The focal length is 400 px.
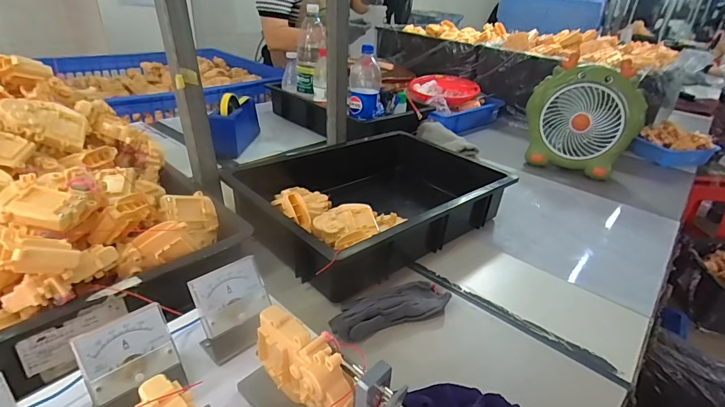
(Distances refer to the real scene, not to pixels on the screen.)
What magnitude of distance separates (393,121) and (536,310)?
2.040ft

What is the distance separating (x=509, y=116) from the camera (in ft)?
4.460

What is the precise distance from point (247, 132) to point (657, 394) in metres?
1.040

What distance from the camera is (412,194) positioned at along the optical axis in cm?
83.6

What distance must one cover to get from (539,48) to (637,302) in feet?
3.177

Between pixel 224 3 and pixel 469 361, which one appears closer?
pixel 469 361

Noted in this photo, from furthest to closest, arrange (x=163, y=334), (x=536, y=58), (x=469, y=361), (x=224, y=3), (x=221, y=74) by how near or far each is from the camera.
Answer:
1. (x=224, y=3)
2. (x=221, y=74)
3. (x=536, y=58)
4. (x=469, y=361)
5. (x=163, y=334)

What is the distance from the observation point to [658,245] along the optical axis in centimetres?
74.8

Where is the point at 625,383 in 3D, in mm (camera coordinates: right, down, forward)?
(306, 209, 465)

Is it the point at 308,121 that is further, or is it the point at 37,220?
the point at 308,121

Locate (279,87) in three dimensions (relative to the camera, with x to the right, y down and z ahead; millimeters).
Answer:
(-255, -358, 1241)

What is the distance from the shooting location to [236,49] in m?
2.358

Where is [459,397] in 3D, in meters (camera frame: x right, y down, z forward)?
(0.098, 0.196, 0.406)

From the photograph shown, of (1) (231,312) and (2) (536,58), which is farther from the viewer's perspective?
(2) (536,58)

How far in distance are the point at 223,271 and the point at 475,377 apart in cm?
31.7

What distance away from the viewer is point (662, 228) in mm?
803

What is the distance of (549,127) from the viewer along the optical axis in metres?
1.023

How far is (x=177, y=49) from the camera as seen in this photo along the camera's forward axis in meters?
0.547

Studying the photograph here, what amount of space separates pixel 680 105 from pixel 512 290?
1556 mm

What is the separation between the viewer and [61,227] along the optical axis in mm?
419

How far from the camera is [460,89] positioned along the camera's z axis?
1.328 m

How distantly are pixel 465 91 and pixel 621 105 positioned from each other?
19.63 inches

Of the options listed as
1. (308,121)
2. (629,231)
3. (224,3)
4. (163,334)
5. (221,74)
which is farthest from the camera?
(224,3)
